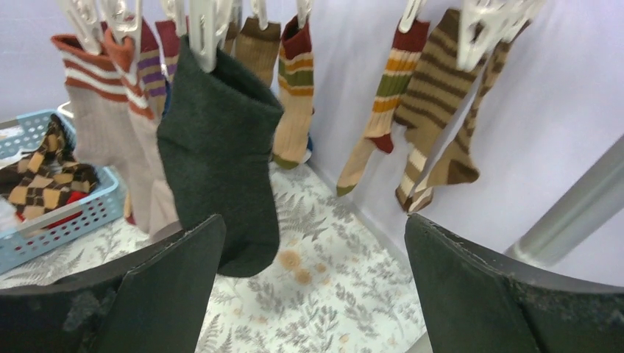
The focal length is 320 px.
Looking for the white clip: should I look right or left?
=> left
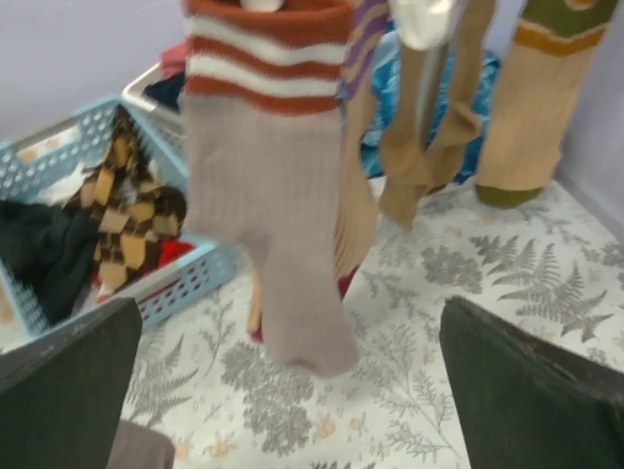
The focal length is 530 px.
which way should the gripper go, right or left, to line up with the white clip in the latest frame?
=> right
